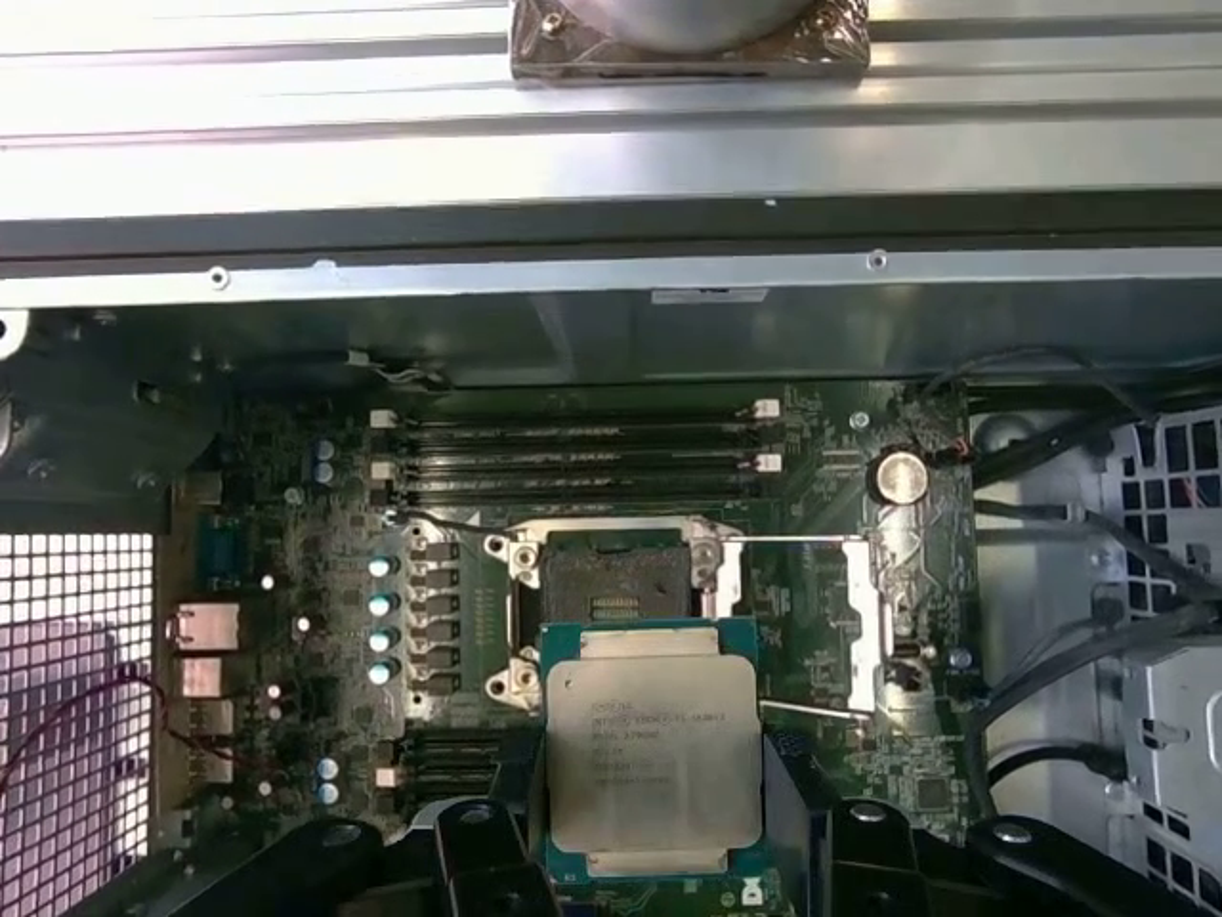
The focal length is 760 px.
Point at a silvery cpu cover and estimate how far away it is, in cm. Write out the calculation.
Location: (587, 39)
Opposite edges: (512, 40), (867, 40)
Apparent size = 867 − 512 = 355 px
True size ≈ 15.2 cm
Distance = focal length × true size / apparent size = 760 × 15.2 / 355 = 32.5 cm
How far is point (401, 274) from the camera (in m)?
0.16
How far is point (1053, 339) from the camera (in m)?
0.25
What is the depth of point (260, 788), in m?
0.28
